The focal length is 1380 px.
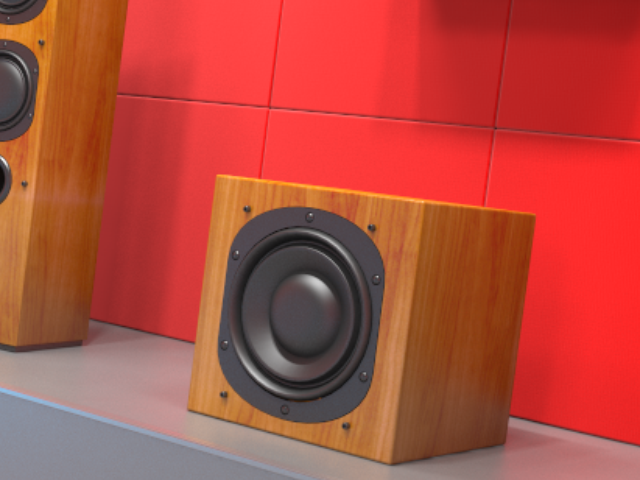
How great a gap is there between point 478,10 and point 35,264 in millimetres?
920

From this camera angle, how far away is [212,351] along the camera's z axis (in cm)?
206

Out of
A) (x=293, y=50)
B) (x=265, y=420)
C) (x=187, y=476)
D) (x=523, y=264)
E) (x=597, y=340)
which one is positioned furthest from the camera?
(x=293, y=50)

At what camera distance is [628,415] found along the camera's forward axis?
7.70ft

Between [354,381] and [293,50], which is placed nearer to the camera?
[354,381]

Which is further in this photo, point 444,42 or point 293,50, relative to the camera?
point 293,50

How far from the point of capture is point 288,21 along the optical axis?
2.75 meters

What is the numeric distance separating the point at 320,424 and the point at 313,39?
101 centimetres

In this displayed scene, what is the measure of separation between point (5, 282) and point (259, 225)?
62cm

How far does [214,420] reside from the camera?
204cm

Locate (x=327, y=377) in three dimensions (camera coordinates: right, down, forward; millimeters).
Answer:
(10, 194, 1954)

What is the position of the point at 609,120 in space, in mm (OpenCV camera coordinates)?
(487, -202, 2380)

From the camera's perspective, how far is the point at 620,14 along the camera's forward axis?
2.38m

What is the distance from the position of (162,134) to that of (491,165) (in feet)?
2.54

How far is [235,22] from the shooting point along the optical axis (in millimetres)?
2827

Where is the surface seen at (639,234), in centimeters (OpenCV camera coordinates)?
(53, -1, 235)

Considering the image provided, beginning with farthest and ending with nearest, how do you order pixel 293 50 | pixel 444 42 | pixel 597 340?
1. pixel 293 50
2. pixel 444 42
3. pixel 597 340

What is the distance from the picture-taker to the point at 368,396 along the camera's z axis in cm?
191

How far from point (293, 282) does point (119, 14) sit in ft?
2.71

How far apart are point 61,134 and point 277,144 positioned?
1.61 ft

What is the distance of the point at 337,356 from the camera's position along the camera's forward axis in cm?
194

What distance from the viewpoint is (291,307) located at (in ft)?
6.48
